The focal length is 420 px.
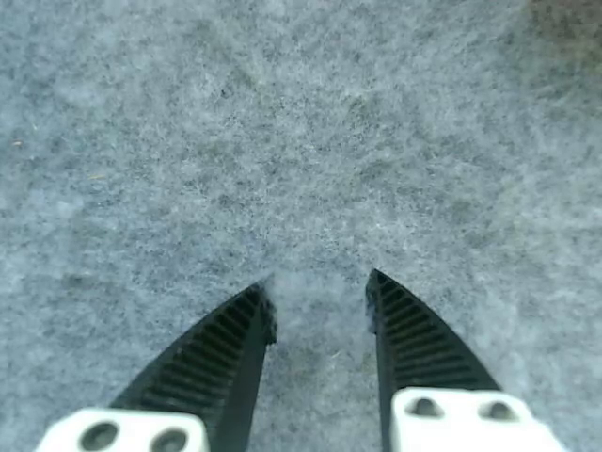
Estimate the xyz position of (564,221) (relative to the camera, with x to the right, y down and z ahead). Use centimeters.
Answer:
(7.9, -0.1, 12.8)

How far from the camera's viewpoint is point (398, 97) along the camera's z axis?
0.13 m

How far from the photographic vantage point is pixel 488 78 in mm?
131

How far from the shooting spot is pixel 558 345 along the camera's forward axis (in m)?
0.13

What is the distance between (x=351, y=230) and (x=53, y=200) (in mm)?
96

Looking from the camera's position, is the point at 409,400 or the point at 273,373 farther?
the point at 273,373

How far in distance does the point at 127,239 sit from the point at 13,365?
0.05 m

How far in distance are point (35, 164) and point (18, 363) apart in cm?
6.4

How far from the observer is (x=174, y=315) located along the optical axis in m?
0.13

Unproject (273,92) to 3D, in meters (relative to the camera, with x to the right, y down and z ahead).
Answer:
(-0.008, -0.042, 0.134)

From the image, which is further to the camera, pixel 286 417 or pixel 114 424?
pixel 286 417

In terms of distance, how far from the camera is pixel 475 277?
0.13 metres

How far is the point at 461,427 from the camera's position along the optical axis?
0.07m

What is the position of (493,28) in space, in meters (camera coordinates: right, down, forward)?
(0.059, -0.060, 0.131)

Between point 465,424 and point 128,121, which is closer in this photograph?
point 465,424

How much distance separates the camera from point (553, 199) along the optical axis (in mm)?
128

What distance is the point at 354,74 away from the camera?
133 mm

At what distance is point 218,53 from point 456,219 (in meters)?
0.09

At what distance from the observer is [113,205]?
0.446 ft

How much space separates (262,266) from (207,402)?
5.5 cm

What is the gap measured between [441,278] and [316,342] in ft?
0.14
